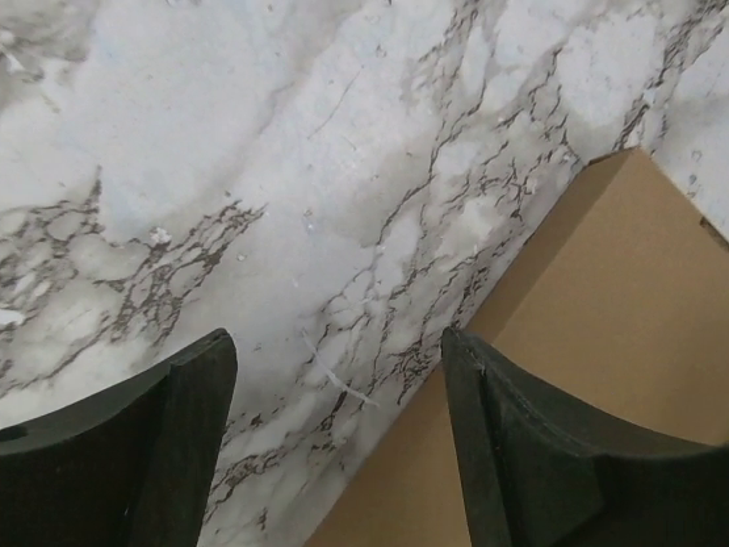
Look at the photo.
the spot at pixel (388, 487) depth: 178 millimeters
the spot at pixel (269, 433) distance to camera: 190 millimeters
lens-to-spot at pixel (594, 142) distance: 231 millimeters
range to the spot at pixel (25, 472): 56 millimeters
camera distance difference the spot at pixel (384, 529) vs the spot at pixel (138, 379): 69 millimeters
